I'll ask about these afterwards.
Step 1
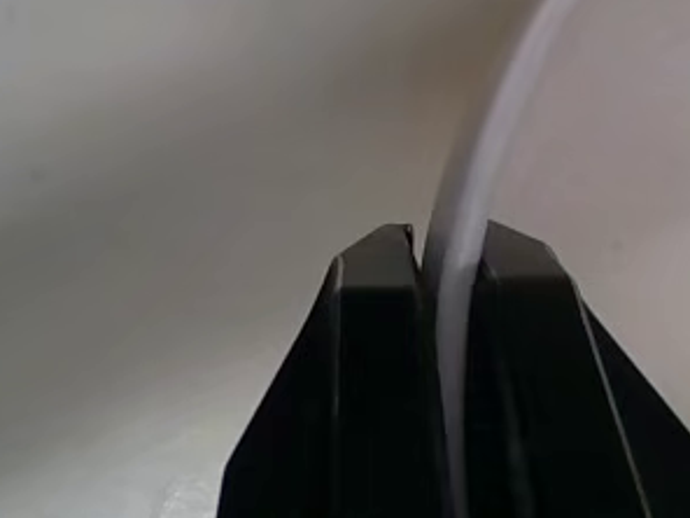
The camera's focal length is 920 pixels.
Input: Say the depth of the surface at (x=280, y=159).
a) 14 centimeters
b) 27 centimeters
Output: b
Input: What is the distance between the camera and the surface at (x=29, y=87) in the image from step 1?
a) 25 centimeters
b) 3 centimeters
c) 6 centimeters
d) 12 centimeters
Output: a
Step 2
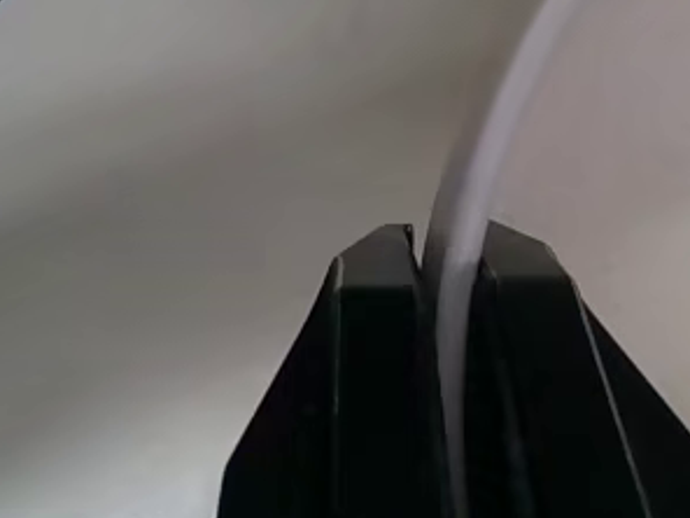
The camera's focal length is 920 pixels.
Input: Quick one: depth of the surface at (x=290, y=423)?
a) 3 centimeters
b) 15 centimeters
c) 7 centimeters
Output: c
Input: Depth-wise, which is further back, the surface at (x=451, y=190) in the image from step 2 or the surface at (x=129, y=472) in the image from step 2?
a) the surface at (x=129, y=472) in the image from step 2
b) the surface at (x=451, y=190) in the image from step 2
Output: a
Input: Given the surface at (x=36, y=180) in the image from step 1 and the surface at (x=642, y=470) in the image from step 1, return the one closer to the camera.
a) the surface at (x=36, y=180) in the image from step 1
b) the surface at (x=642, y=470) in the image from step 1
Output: b
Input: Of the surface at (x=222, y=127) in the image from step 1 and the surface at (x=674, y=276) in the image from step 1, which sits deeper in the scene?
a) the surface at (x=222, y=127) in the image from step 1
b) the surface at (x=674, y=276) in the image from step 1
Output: a
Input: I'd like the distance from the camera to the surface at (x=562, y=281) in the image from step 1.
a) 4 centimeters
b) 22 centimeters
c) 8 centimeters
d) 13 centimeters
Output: c
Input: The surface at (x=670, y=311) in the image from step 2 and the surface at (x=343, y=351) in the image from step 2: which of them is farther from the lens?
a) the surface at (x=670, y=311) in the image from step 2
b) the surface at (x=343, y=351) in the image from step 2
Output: a
